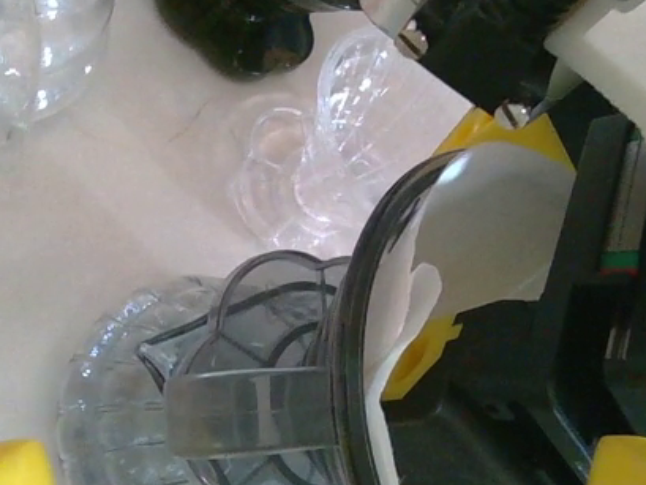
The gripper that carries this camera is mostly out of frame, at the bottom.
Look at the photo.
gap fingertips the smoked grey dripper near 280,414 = 0.017 meters
